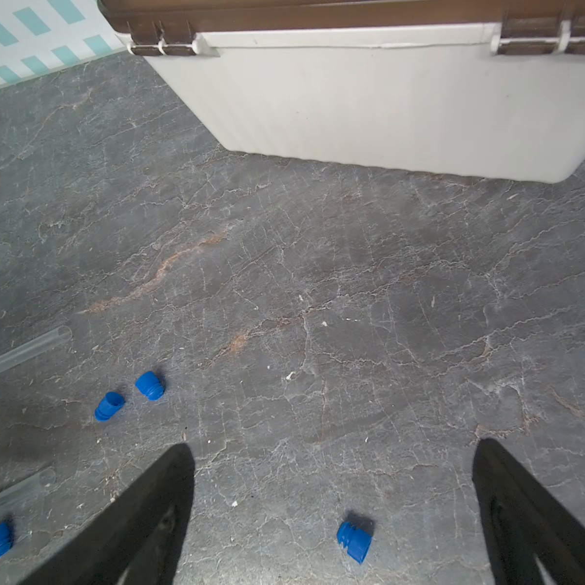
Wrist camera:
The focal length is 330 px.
depth of the blue stopper @ 354,539
(A) 1.8in (B) 3.9in (C) 0.8in (D) 8.3in
Answer: (D) 8.3in
How do I reposition the tool tip sideways and up or down so it's aimed at the blue stopper @ 354,539?
(A) right 0.6in; up 5.6in (B) right 0.6in; down 5.6in
Answer: (B) right 0.6in; down 5.6in
